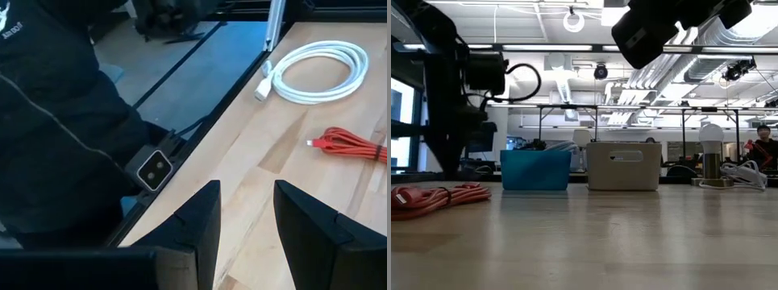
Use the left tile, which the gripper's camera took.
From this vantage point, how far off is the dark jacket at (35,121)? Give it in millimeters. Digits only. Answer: 373
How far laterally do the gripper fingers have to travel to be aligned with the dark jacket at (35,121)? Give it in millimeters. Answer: left 286
